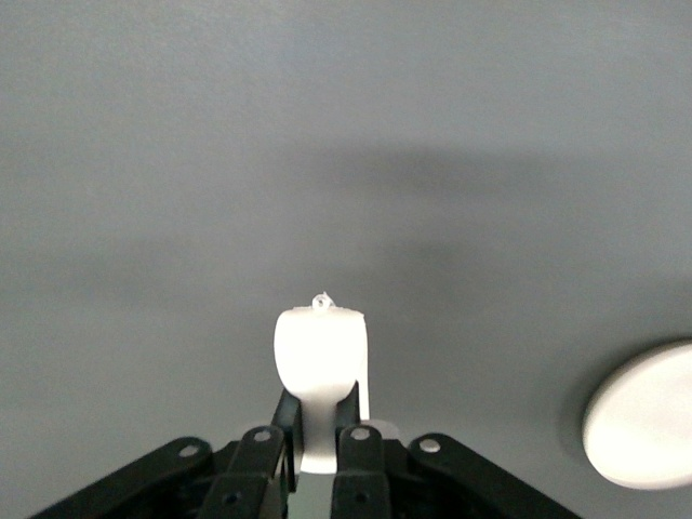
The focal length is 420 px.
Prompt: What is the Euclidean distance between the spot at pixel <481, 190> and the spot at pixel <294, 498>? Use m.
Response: About 0.399 metres.

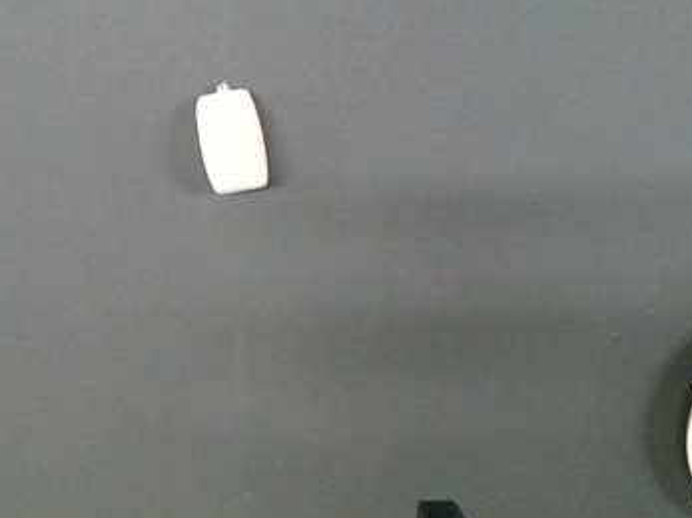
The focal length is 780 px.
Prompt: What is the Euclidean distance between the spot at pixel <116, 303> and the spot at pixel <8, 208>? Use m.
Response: About 0.097 metres.

